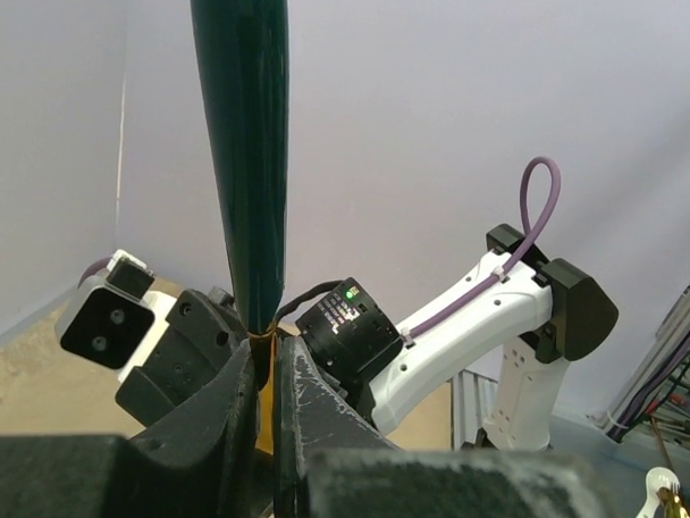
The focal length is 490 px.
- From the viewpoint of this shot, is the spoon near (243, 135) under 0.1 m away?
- Yes.
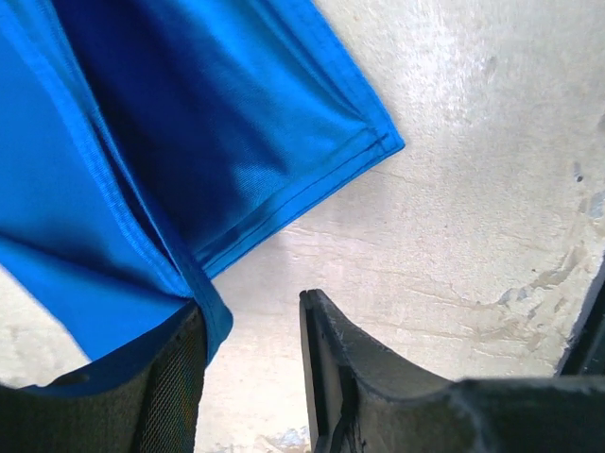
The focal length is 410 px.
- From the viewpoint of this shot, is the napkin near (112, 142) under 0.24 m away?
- Yes.
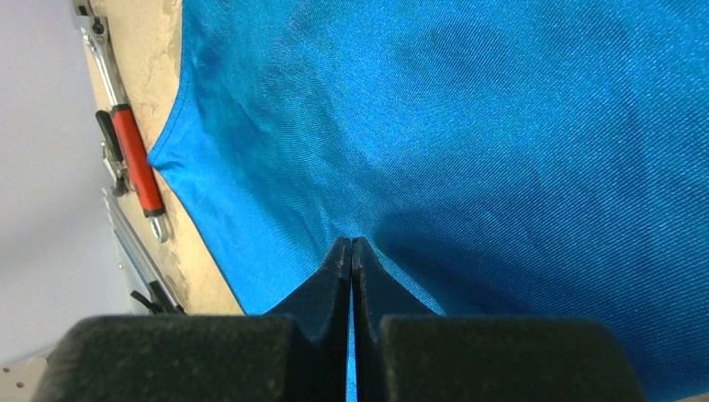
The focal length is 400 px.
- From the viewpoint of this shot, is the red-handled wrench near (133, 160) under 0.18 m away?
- No.
